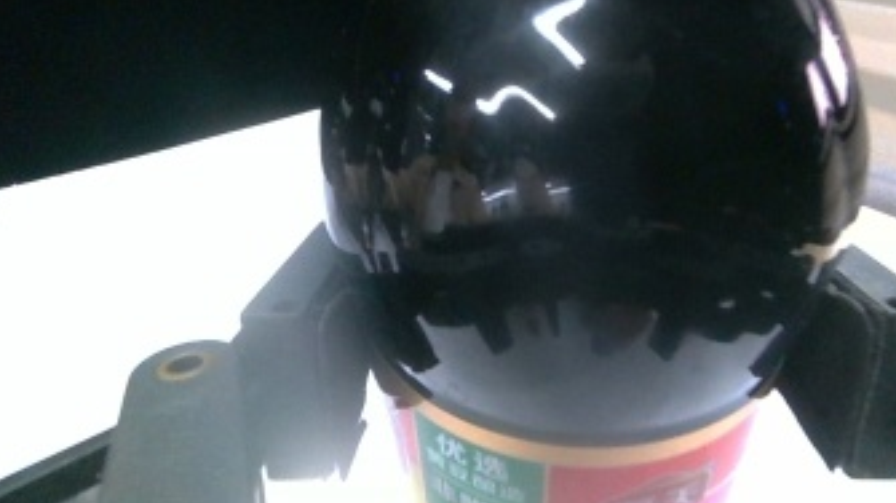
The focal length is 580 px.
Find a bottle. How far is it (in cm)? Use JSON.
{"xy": [595, 135], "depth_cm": 5.6}
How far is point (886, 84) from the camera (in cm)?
119.0
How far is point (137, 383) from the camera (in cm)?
6.4
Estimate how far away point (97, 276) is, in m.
0.297
